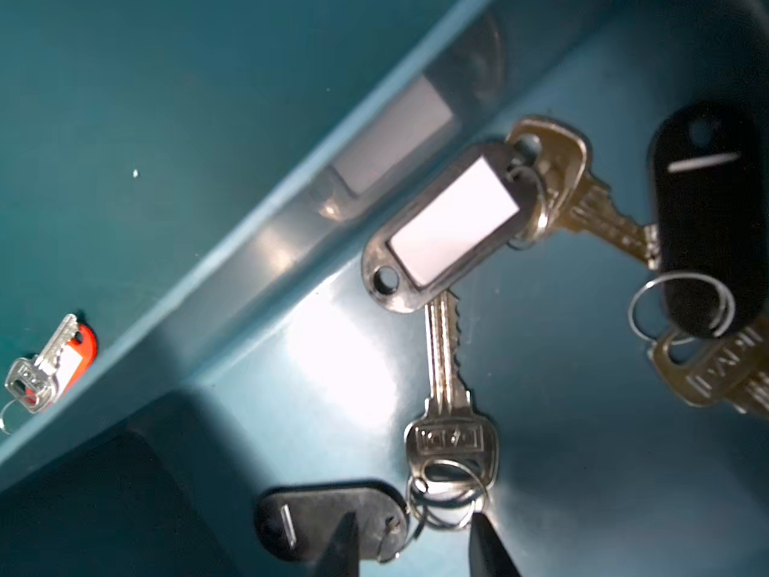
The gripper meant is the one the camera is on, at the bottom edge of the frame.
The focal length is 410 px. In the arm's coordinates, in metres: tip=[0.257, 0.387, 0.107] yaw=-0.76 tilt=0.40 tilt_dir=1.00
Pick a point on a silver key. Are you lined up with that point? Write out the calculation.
Silver key: pixel (450, 440)
Spot straight below the gripper: (410, 504)
Offset right in the image ≈ 0.011 m
Offset up in the image ≈ 0.019 m
Image right, in the arm's axes = (cos(yaw), sin(yaw)) = (cos(-0.76), sin(-0.76)) = (0.725, -0.689)
Image up, in the arm's axes = (-sin(yaw), cos(yaw)) = (0.689, 0.725)
Move = offset right × image right + offset up × image up = 0.011 × (0.725, -0.689) + 0.019 × (0.689, 0.725) = (0.021, 0.006) m
New position = tip + move = (0.257, 0.387) + (0.021, 0.006) = (0.278, 0.393) m
Length of the move = √(0.021² + 0.006²) = 0.022 m
Lined up (within 0.02 m)? 0.022 ≥ 0.02, so no
